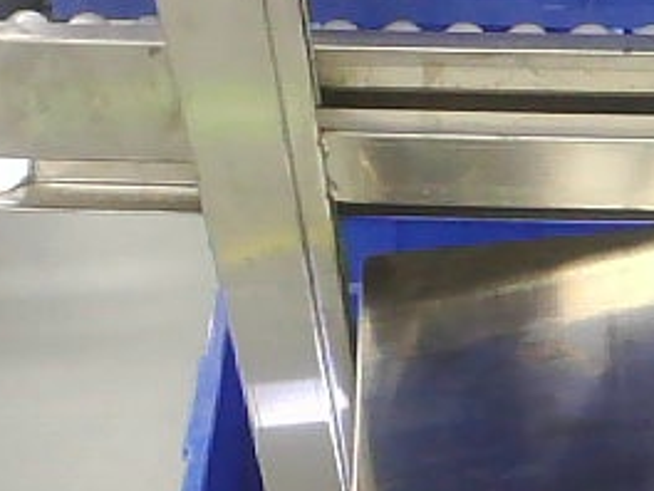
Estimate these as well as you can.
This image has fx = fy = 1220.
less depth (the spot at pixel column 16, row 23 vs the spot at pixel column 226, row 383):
the spot at pixel column 16, row 23
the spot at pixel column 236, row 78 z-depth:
0.584 m
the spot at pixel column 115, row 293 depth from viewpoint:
2.118 m
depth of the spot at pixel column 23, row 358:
1.985 m
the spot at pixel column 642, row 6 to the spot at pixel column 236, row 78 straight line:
0.264 m
